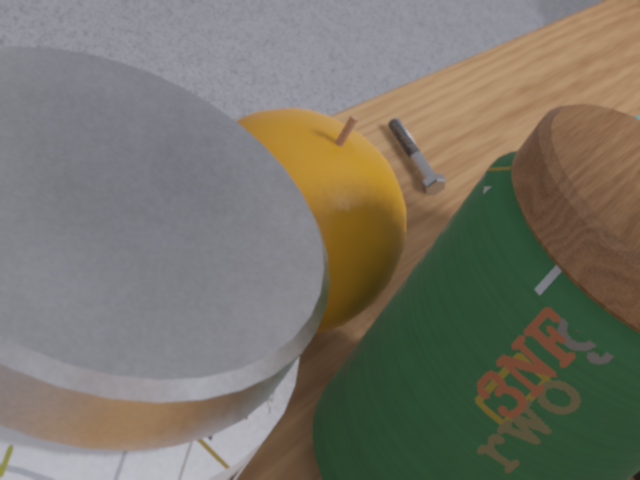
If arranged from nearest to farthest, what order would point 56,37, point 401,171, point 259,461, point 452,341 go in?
point 452,341, point 259,461, point 401,171, point 56,37

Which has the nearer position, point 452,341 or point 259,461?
point 452,341

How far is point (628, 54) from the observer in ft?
2.13

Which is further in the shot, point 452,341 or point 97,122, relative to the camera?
point 452,341

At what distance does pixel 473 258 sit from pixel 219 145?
3.16 inches

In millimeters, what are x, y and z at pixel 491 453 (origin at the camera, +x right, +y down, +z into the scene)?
(40, 50, 221)

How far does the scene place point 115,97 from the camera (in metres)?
0.15

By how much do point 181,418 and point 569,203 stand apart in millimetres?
106

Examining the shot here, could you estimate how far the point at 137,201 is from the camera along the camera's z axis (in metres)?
0.14

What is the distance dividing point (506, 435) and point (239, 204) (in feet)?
0.33

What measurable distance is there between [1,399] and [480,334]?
0.406 ft

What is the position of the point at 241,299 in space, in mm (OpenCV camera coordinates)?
(-11, 8, 134)

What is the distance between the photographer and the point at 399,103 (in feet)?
1.47

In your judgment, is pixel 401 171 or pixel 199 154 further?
pixel 401 171

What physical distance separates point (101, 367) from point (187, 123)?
56mm

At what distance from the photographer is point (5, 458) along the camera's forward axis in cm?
12.1

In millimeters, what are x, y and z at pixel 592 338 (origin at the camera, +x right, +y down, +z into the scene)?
(57, 21, 197)

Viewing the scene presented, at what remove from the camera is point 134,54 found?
5.872ft

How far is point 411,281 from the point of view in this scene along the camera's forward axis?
24.4cm

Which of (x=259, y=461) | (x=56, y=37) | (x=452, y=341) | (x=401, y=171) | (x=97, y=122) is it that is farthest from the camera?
(x=56, y=37)

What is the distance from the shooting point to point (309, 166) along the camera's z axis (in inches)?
10.29

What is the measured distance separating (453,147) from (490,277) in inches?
9.42

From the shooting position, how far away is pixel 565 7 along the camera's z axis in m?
3.13
